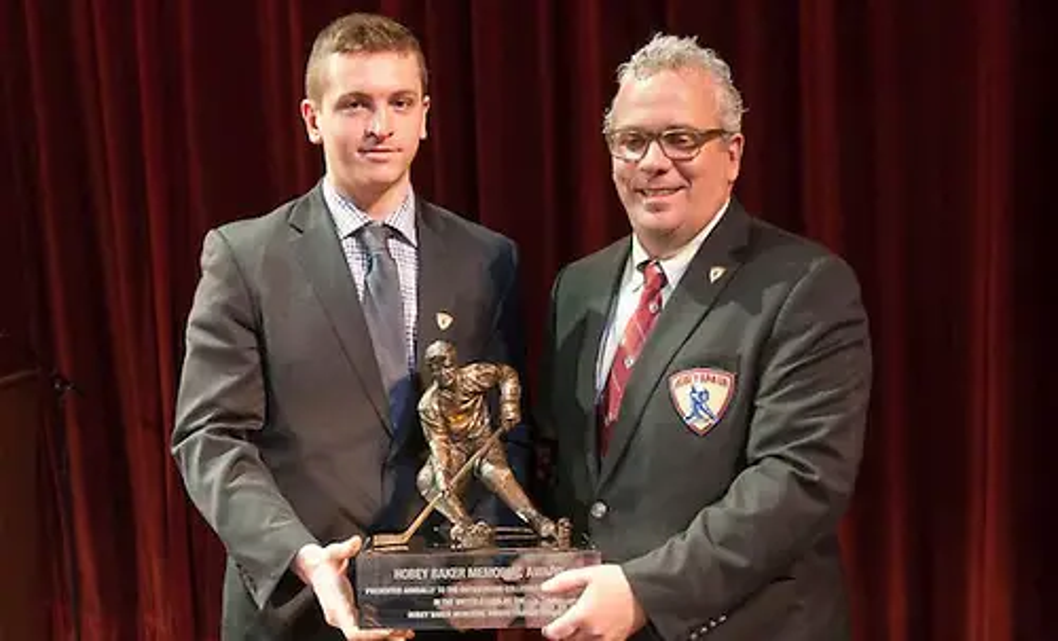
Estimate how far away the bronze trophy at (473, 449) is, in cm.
162.0
